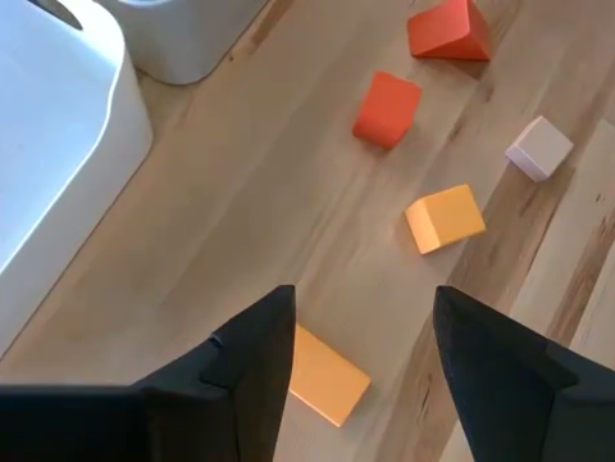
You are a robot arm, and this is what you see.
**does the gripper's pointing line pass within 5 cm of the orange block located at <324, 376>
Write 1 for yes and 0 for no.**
0

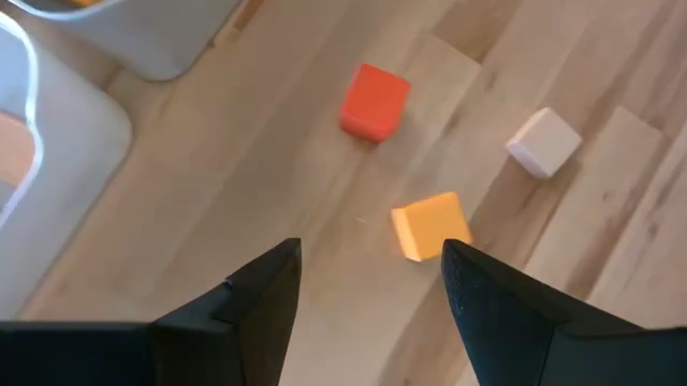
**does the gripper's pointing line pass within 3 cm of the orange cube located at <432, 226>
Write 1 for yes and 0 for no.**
0

